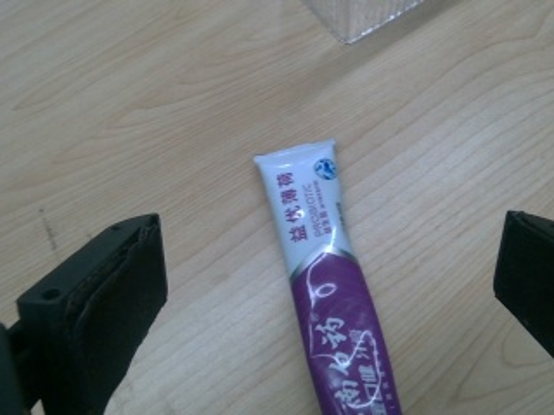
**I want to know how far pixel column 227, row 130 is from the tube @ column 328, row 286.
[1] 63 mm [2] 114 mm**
2

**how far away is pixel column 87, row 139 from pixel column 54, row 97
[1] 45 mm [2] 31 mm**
1

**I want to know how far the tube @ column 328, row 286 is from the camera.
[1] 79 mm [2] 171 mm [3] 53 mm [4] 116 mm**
2

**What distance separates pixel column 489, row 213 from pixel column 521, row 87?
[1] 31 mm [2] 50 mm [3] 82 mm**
3

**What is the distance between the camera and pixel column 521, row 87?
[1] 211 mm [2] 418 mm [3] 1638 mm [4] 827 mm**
1

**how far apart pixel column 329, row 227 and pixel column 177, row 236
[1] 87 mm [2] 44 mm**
1

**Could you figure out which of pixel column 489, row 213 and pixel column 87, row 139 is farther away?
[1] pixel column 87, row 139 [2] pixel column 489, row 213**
1

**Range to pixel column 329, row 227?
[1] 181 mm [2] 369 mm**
1

